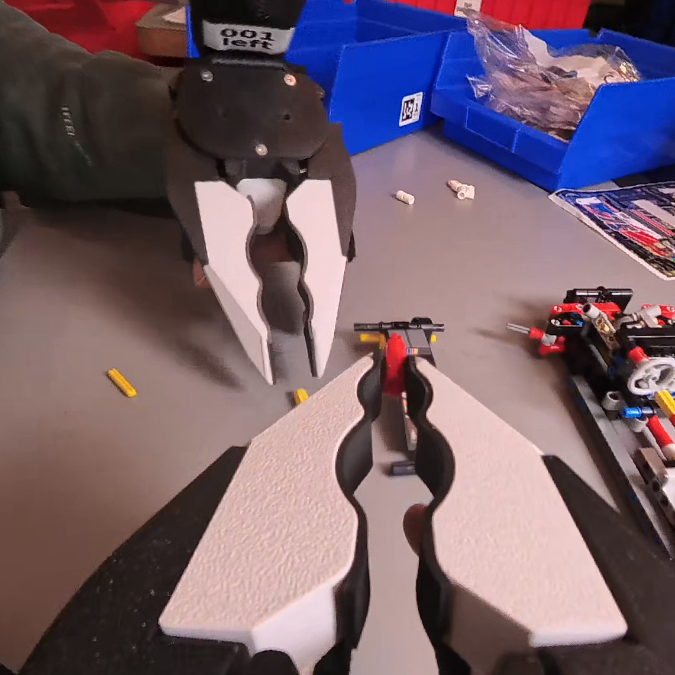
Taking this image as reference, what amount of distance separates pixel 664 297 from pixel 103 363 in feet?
1.30

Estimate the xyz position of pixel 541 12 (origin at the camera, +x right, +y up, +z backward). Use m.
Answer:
(0.341, 0.523, -0.823)

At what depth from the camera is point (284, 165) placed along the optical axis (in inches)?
10.35

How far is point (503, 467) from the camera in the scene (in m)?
0.09

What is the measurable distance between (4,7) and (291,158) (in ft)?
0.93

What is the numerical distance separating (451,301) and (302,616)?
0.30 meters

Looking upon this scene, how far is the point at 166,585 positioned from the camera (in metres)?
0.07

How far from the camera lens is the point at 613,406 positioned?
241 millimetres

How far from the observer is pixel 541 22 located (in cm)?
83.2

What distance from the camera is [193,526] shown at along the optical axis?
0.08 m

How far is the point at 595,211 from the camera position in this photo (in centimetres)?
46.8

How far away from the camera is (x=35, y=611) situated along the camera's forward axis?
18.1cm

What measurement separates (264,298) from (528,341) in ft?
0.60

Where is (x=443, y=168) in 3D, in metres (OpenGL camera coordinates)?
(0.120, 0.180, -0.538)

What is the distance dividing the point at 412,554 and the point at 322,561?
0.14 metres

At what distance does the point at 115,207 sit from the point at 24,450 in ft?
0.84

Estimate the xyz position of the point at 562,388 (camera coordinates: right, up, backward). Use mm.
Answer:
(139, -32, -274)

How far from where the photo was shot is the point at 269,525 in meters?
0.08
